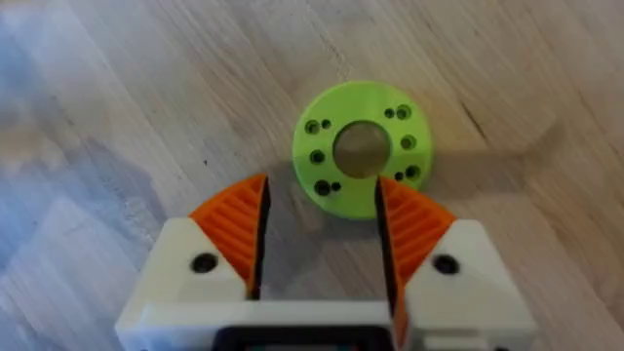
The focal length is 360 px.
What's the distance between the green disc near (x=363, y=148) and point (x=608, y=180)?
[A] 16.3 centimeters
[B] 37.5 centimeters
[C] 24.7 centimeters
A
Could you tell me how far apart point (x=547, y=223) and point (x=562, y=19) really are?
[A] 2.8 centimeters
[B] 29.7 centimeters
[C] 6.2 centimeters
[D] 13.5 centimeters
D
Using depth, how far is point (x=69, y=71) from point (x=141, y=256)?
[A] 7.8 centimeters
[B] 25.2 centimeters
[C] 14.0 centimeters
C
Can you tell how far the green disc near (x=363, y=148) is from the camera?
[A] 9.7 centimeters
[B] 23.9 centimeters
[C] 15.2 centimeters
B
Give me the direct distance from point (x=229, y=277) to point (x=413, y=97).
[A] 16.8 centimeters
[B] 9.9 centimeters
[C] 5.8 centimeters
[D] 3.4 centimeters
A
I wonder if point (x=229, y=277) is further away from the camera than point (x=413, y=97).
[A] No
[B] Yes
A
Estimate depth: point (x=69, y=71).
[A] 25.1 centimeters
[B] 104.7 centimeters
[C] 12.3 centimeters
[D] 51.2 centimeters
A
